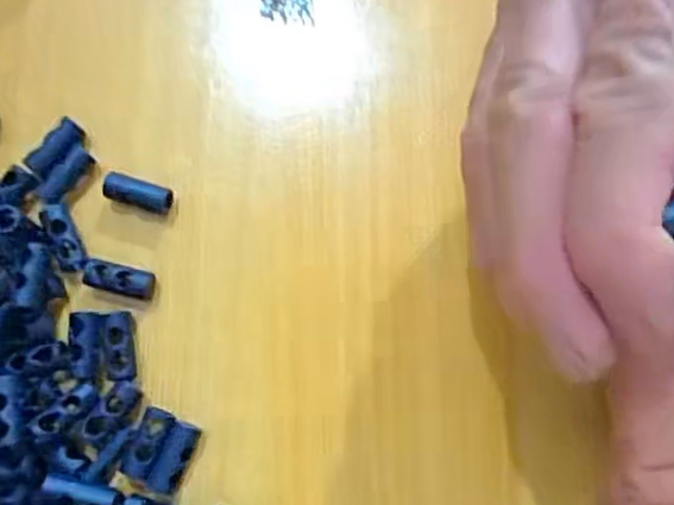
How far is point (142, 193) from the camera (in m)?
0.199
